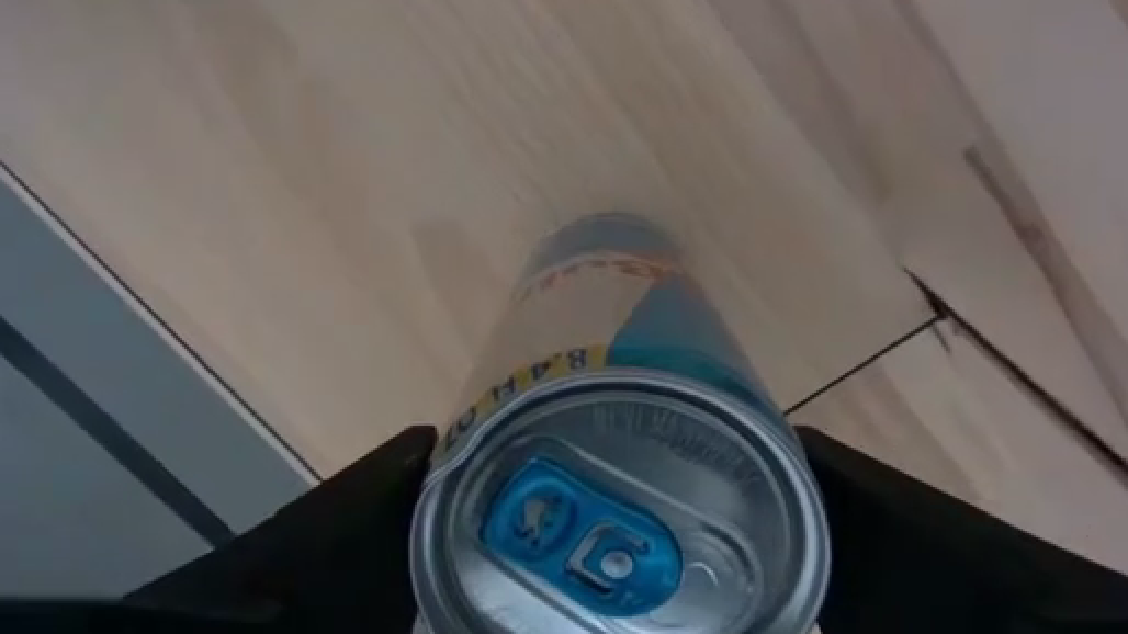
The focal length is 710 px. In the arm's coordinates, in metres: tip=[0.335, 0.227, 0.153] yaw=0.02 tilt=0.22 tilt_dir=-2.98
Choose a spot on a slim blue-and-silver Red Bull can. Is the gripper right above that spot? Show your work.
Slim blue-and-silver Red Bull can: pixel (615, 529)
Where the gripper would land: (614, 464)
Gap right in the picture ≈ 0.003 m
Gap up in the picture ≈ 0.003 m
Picture right, in the arm's axes = (cos(yaw), sin(yaw)) = (cos(0.02), sin(0.02)) = (1.000, 0.020)
Picture up, in the arm's axes = (-sin(yaw), cos(yaw)) = (-0.020, 1.000)
Move = gap right × picture right + gap up × picture up = 0.003 × (1.000, 0.020) + 0.003 × (-0.020, 1.000) = (0.003, 0.003) m
New position = tip + move = (0.335, 0.227) + (0.003, 0.003) = (0.338, 0.230) m
Length of the move = √(0.003² + 0.003²) = 0.004 m
Lined up (within 0.02 m)? 0.004 < 0.02, so yes
